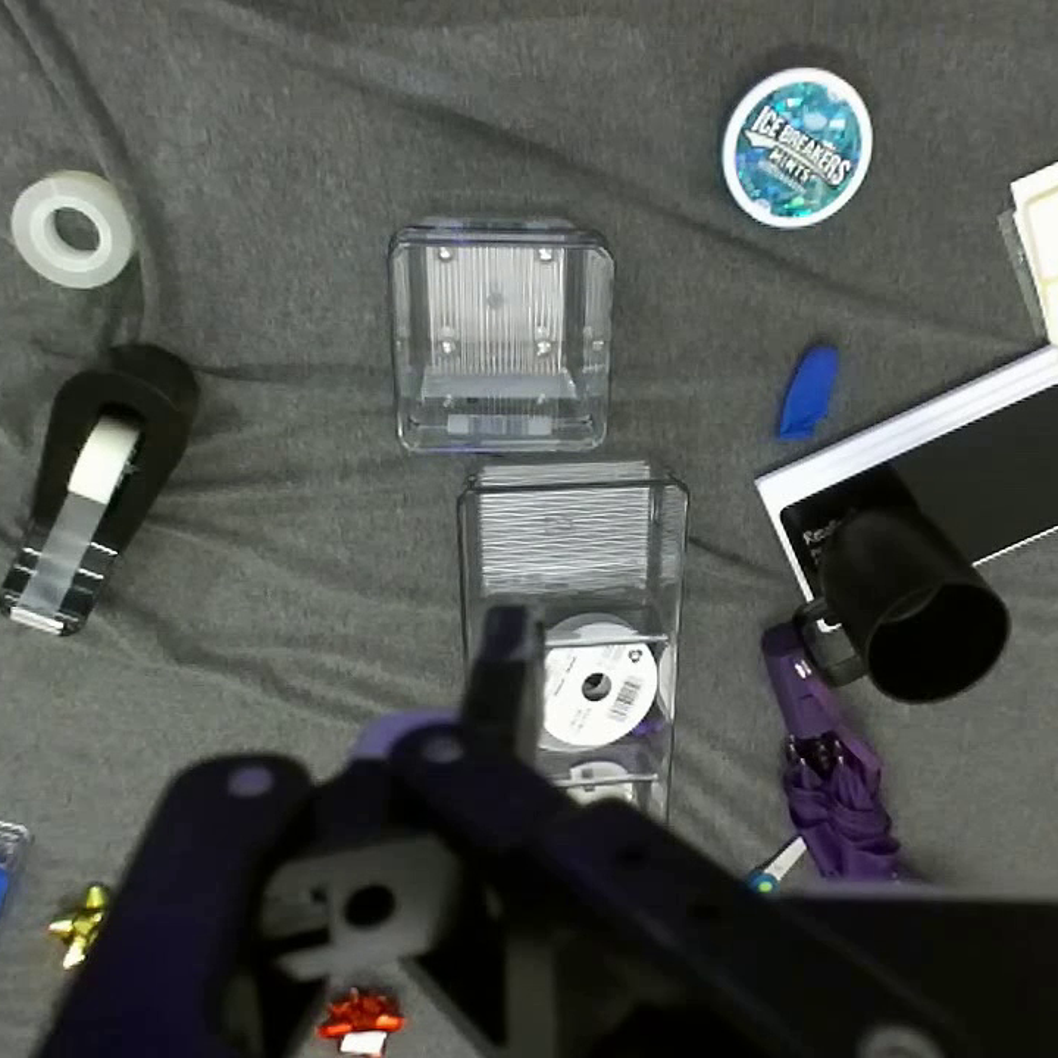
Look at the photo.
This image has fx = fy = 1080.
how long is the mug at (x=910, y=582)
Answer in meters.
0.124 m
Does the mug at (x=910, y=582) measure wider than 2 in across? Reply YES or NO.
YES
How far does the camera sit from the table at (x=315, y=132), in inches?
21.2 in
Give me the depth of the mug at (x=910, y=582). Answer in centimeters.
58.7 cm
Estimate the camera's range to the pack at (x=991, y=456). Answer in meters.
0.681 m
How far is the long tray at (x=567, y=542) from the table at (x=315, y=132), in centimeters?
27.1 cm
